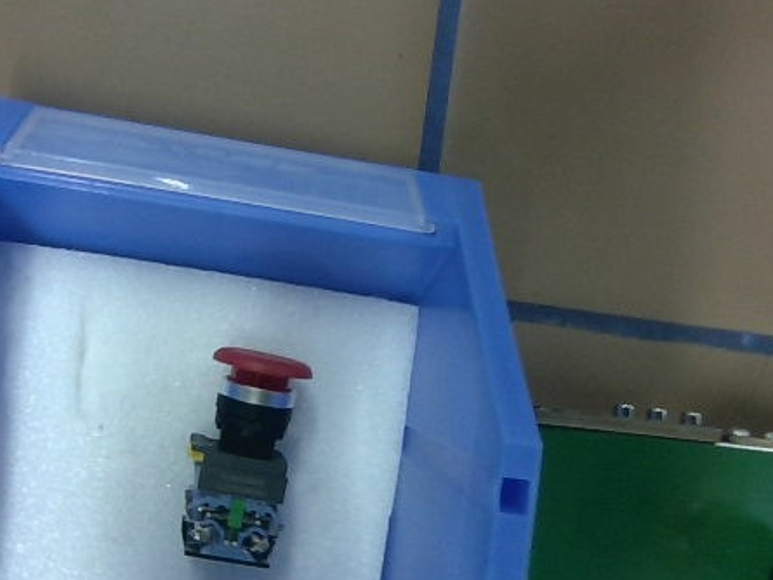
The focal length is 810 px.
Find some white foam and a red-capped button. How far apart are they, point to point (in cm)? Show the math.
White foam: pixel (98, 375), depth ~ 32.0 cm
Red-capped button: pixel (259, 370), depth ~ 29.4 cm
Difference in the image plane ~ 6.6 cm
Depth difference = 32.0 - 29.4 = 2.6 cm
Straight-line distance = sqrt(difference in the image plane**2 + depth difference**2) = sqrt(6.6**2 + 2.6**2) = 7.1 cm
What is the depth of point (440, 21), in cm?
36.6
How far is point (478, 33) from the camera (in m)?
0.37
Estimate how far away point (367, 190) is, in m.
0.30
